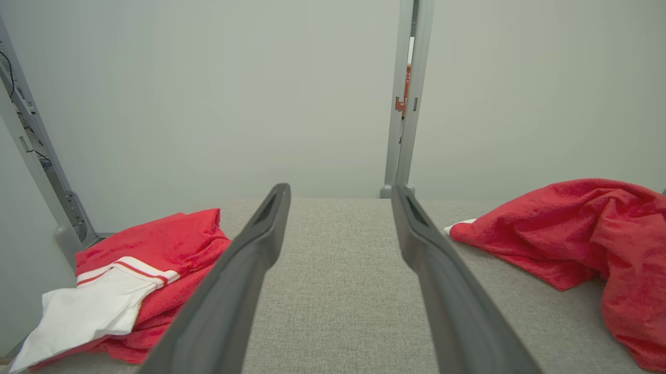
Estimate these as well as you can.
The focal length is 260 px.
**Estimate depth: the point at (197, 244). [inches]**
roughly 9.9 inches

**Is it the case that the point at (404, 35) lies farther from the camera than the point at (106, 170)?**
no

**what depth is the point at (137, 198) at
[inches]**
roughly 30.5 inches

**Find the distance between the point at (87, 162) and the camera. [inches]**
roughly 28.3 inches

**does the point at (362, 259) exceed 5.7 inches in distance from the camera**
yes

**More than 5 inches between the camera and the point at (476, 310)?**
no

